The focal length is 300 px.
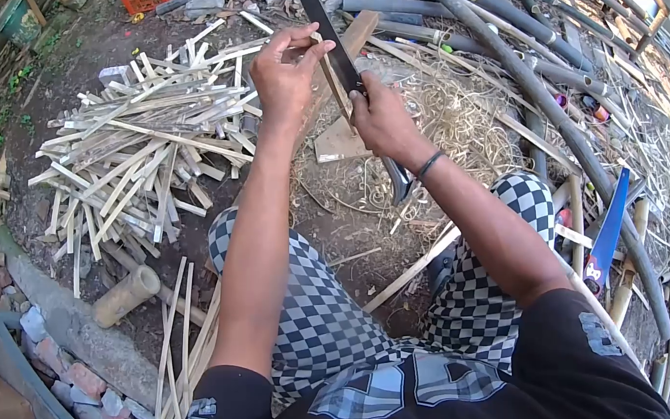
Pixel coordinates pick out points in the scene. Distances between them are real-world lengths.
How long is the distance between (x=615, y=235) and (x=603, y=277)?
0.153 meters

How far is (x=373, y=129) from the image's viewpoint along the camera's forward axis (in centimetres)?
35.2

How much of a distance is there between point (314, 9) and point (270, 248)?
0.344m

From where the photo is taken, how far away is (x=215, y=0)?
0.987m

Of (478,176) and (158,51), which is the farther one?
(158,51)

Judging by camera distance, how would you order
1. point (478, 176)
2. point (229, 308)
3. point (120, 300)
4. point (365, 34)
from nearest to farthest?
point (229, 308)
point (120, 300)
point (478, 176)
point (365, 34)

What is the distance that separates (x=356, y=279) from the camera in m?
0.750

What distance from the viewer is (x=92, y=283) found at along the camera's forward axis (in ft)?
2.291

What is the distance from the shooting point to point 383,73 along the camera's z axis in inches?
35.42

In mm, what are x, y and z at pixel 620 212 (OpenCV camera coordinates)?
(935, 51, 652)

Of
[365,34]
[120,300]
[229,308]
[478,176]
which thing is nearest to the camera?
[229,308]

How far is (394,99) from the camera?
35.1 cm

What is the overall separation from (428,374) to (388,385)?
1.79 inches

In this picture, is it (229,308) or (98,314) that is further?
(98,314)

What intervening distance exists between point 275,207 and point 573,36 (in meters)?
1.671

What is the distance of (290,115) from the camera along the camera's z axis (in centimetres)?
34.2

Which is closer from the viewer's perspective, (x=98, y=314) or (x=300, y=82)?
(x=300, y=82)

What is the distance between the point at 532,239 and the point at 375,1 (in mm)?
1102

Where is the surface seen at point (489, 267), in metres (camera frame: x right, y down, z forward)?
(0.192, 0.077, 0.337)

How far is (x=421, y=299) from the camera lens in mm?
726

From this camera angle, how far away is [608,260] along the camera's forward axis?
685mm

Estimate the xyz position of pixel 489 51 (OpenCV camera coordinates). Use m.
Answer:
(0.545, -0.545, 0.849)

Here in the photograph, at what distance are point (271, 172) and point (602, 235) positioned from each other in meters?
1.006
